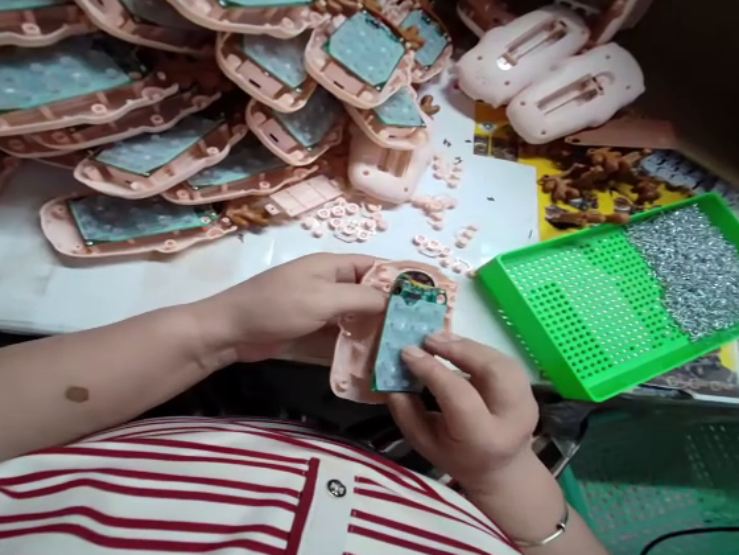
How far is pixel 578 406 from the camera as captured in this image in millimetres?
449

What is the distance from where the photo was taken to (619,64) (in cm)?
37.9

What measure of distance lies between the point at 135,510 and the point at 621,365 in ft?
1.10

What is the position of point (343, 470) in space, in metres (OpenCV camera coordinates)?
(-0.013, 0.129, 0.203)

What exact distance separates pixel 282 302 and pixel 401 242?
149 mm

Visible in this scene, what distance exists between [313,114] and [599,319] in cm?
29.0

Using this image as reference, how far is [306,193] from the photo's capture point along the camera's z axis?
0.32m

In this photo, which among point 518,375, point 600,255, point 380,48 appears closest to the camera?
point 518,375

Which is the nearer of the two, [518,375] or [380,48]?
[518,375]

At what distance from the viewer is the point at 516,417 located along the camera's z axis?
0.706ft

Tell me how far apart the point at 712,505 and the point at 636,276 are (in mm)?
627

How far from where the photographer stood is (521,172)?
1.314 ft

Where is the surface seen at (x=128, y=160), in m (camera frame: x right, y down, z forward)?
(-0.140, -0.089, 0.249)

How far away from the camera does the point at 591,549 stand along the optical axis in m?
0.25

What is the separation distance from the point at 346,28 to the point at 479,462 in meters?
0.34

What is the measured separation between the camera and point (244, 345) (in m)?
0.22

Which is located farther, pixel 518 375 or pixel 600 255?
pixel 600 255

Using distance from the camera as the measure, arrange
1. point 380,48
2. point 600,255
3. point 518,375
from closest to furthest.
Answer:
point 518,375 → point 380,48 → point 600,255

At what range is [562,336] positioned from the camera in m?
0.33

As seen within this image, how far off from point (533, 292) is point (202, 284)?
24.5 cm

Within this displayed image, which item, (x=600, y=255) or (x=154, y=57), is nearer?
(x=154, y=57)

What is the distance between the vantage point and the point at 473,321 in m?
0.33

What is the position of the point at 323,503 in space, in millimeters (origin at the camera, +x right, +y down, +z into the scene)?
(-21, 137, 181)
